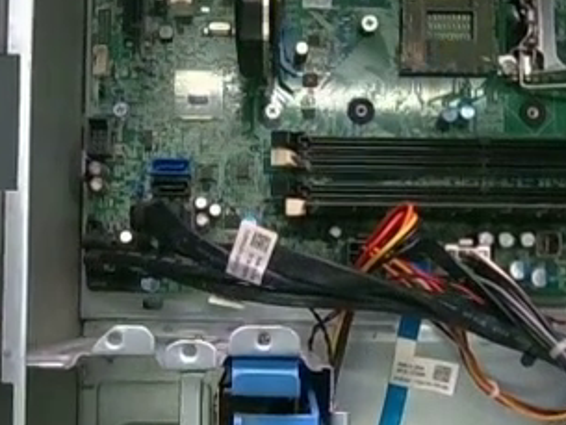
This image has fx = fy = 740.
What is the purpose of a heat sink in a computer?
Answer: A heat sink draws heat away from a component and disperses it into the surrounding air.
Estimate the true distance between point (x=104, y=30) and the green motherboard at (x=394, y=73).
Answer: Roughly 129 mm in a straight line.
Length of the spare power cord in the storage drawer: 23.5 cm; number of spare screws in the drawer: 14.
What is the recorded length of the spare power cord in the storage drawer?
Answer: 23.5 cm
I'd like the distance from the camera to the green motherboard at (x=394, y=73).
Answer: The depth is 334 mm.
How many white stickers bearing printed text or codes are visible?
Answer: Two white stickers
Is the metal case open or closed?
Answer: The metal case is open, exposing its interior.
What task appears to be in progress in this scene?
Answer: Computer assembly or servicing
